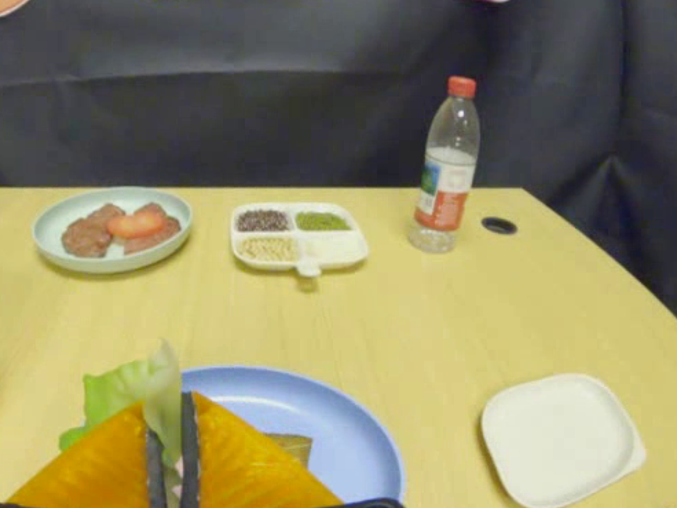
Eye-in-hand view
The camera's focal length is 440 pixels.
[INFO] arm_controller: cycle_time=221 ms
The white divided dish @ 347,247 is how far from the camera in inches? Roughly is fine.

The camera sees the white divided dish @ 347,247 at a depth of 21 inches.

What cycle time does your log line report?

The log line reports a cycle time of 221 ms.

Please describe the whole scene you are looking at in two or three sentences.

I see a light wooden table with a dark cloth hanging behind it. On the table are some plates and dishes, a few of them holding food, along with a clear bottle with a red cap. My orange gripper is at the bottom of the view, holding something leafy and green above a blue plate.

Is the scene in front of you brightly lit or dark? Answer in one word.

Bright

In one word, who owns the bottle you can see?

Unknown

Depth reading at the pale green plate @ 69,212 in inches? Roughly is fine.

The range from the camera to the pale green plate @ 69,212 is 20 inches.

